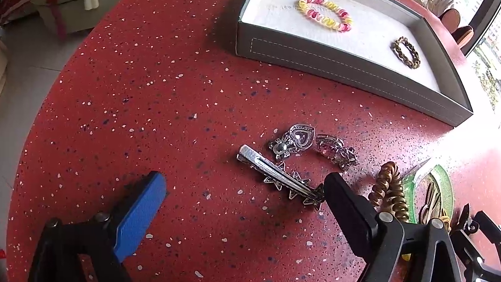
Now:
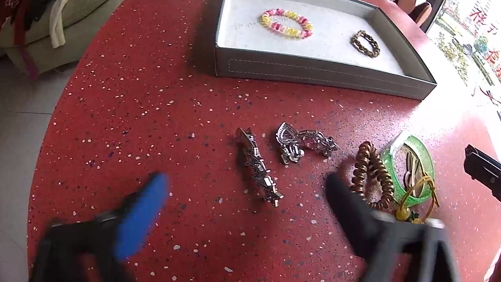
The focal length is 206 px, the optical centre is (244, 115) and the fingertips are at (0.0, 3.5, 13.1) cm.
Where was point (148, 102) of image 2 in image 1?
[156, 72]
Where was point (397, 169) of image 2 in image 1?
[416, 200]
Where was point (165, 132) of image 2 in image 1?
[166, 108]
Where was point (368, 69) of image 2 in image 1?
[405, 78]
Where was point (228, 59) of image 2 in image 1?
[251, 37]
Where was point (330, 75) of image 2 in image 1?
[363, 76]
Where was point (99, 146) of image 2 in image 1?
[96, 111]
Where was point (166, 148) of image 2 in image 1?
[163, 125]
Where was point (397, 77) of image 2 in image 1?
[434, 94]
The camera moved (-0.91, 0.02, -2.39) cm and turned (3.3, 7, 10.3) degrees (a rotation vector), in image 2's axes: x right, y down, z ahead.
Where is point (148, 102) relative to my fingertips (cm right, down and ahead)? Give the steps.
Match in image 1: (156, 72)
Lens distortion: small
With the camera's turn undone = (156, 72) rotated by (-3.3, -7, -10.3) degrees = (120, 101)
Parallax in x = 120 - 148 = -28 px
Pixels from centre = 120 - 244 = -124 px
Depth = (focal length * move right - pixels from centre * move ahead) / parallax = (206 * (-0.91) - (-124) * (-2.39)) / (-28) = (-187.46 - 296.36) / (-28) = -483.82 / (-28) = 17.3 cm
Right of the camera ~ -8.8 cm
Down from the camera ~ -1.2 cm
Offset = (right, down, depth) - fingertips = (-8.8, -1.2, 17.3) - (0.0, 3.5, 13.1) = (-8.8, -4.7, 4.2) cm
Would the fingertips close on that exact spot? no
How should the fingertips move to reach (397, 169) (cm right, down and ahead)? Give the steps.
Match in image 1: (416, 200)
Lens distortion: too large to triangulate
Depth ~ 15.2 cm
Right of the camera ~ 14.8 cm
Down from the camera ~ 5.1 cm
Offset = (right, down, depth) - fingertips = (14.8, 5.1, 15.2) - (0.0, 3.5, 13.1) = (14.8, 1.6, 2.1) cm
Would the fingertips close on that exact spot? no
